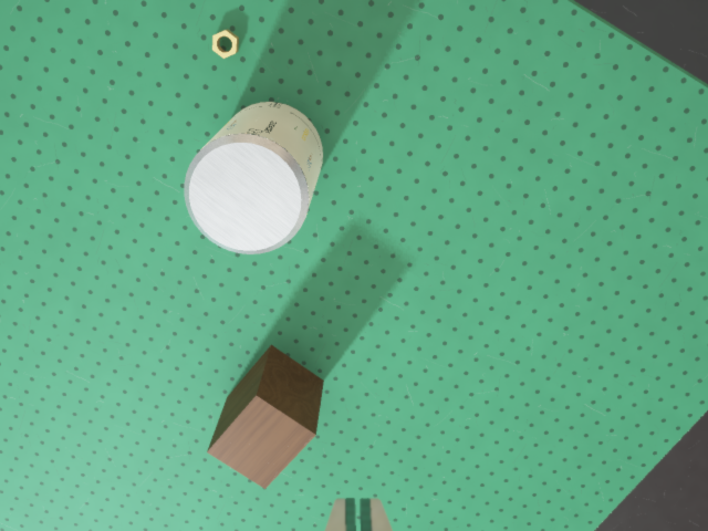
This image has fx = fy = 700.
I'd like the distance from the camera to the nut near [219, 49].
473 millimeters.

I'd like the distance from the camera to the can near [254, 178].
400 millimeters.

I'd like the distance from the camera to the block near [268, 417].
509 millimeters.

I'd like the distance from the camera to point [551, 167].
502 millimeters.

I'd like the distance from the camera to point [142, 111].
498 millimeters.

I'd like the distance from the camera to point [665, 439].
590 millimeters.

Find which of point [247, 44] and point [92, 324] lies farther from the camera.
Point [92, 324].

